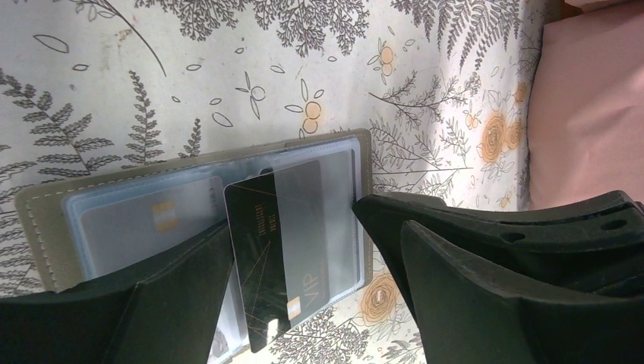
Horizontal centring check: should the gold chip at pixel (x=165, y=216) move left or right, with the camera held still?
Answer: Right
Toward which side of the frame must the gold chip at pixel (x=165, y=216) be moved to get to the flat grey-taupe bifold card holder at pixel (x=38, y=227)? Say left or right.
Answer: Left
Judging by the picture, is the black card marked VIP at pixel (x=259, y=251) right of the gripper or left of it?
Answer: Left
